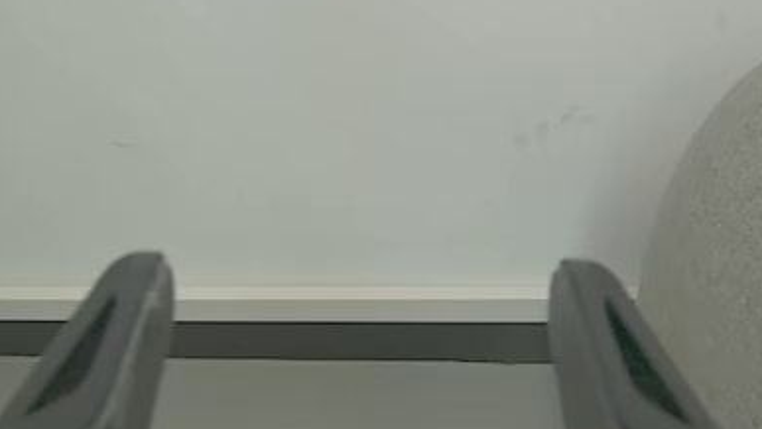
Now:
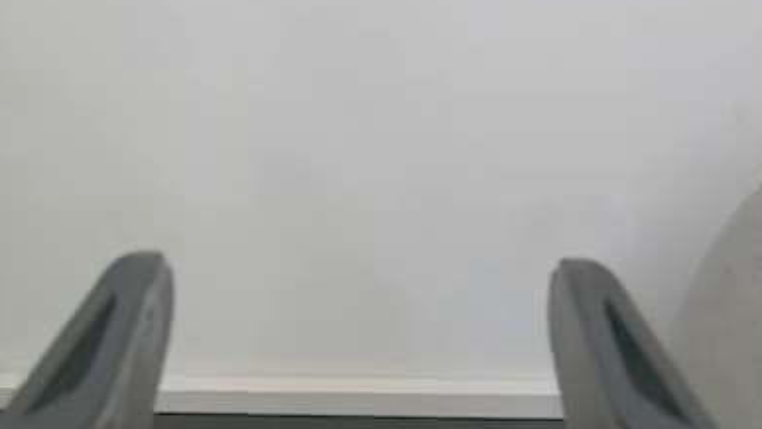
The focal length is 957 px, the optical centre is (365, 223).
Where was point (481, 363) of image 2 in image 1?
[475, 269]
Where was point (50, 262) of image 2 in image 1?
[55, 173]
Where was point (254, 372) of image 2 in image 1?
[256, 280]
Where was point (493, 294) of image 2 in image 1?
[486, 200]
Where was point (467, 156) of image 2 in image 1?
[460, 63]
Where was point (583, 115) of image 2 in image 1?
[573, 20]
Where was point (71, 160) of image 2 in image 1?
[74, 71]
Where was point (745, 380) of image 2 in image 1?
[720, 255]
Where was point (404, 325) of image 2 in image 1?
[400, 232]
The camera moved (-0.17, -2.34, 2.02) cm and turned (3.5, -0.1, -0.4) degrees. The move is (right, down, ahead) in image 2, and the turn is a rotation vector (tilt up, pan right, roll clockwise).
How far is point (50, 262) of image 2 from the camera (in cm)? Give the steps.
Same point in image 1: (55, 173)
Lens distortion: small
Corrected for the turn = (55, 173) rotated by (-3.5, 0.1, 0.4) degrees = (57, 229)
Parallax in y = 229 - 262 = -33 px
Pixels from centre = 229 - 223 = 6 px
Depth = (focal length * move down - pixels from centre * move ahead) / parallax = (957 * (-2.34) - 6 * 2.02) / (-33) = (-2239.38 - 12.12) / (-33) = -2251.5 / (-33) = 68.2 cm
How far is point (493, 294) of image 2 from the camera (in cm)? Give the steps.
Same point in image 1: (486, 200)
Lens distortion: small
Corrected for the turn = (486, 200) rotated by (-3.5, 0.1, 0.4) degrees = (488, 259)
Parallax in y = 259 - 294 = -35 px
Pixels from centre = 259 - 223 = 36 px
Depth = (focal length * move down - pixels from centre * move ahead) / parallax = (957 * (-2.34) - 36 * 2.02) / (-35) = (-2239.38 - 72.72) / (-35) = -2312.1 / (-35) = 66.1 cm
